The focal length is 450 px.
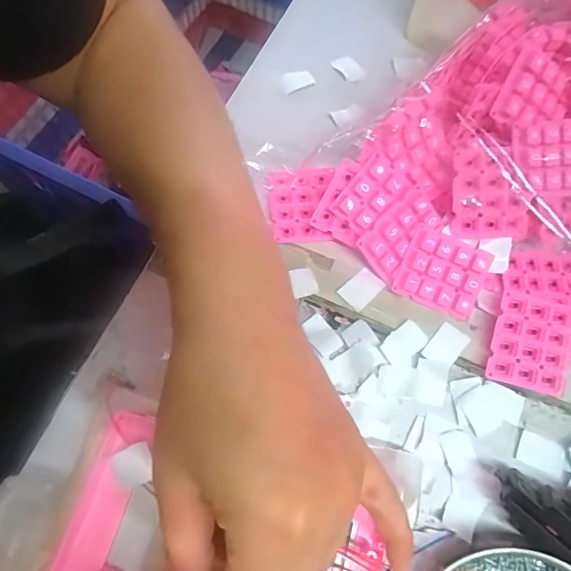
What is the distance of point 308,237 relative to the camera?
32.4cm

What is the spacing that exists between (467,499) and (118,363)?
0.241 metres

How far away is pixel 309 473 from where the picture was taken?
150mm

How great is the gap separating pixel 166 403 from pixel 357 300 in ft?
0.559

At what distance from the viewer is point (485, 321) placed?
1.025 feet

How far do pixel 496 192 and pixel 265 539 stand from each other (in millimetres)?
261

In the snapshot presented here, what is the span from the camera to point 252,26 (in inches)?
50.46

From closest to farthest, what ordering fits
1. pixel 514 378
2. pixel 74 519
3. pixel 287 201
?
pixel 74 519
pixel 514 378
pixel 287 201

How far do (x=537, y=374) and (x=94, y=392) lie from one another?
0.947ft

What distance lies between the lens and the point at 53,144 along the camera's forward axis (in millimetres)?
986

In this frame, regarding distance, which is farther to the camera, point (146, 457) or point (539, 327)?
point (539, 327)

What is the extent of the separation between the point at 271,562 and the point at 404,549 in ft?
0.281

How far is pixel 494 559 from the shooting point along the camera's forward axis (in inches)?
10.14

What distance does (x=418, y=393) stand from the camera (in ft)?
0.990

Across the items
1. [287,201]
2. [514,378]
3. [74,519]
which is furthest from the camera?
[287,201]

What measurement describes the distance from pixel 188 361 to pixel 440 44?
354 mm

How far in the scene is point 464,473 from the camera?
286 millimetres

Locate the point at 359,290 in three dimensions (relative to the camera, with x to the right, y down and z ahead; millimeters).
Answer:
(51, 3, 313)

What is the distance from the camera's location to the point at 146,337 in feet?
1.019

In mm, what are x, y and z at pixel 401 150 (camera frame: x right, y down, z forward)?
(79, -92, 307)

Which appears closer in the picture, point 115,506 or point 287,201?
point 115,506

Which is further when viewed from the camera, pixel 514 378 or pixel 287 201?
pixel 287 201

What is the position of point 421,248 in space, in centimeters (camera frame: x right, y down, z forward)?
(9.1, -2.5, 30.3)
